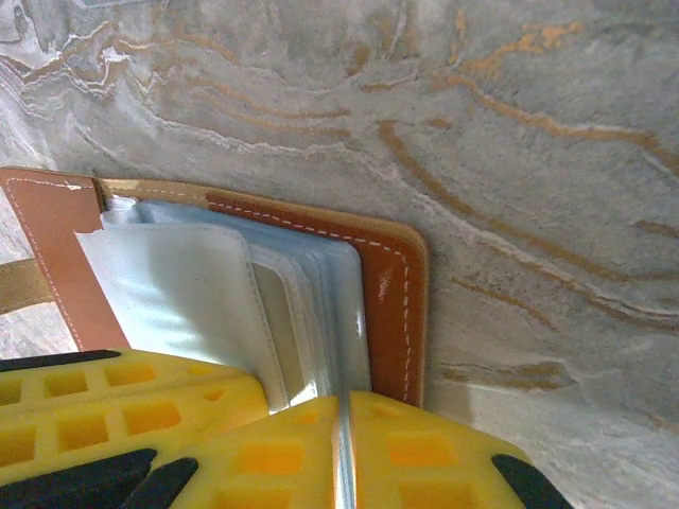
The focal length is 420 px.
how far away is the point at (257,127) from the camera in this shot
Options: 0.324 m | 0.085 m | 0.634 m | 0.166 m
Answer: 0.085 m
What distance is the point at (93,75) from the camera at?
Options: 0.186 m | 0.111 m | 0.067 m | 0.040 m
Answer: 0.111 m
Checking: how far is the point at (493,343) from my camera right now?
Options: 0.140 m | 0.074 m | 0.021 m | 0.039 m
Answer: 0.074 m
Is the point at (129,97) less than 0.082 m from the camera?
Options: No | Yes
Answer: No
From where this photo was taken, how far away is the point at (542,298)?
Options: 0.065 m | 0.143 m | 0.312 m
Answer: 0.065 m
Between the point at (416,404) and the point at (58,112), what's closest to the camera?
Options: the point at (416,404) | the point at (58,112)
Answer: the point at (416,404)
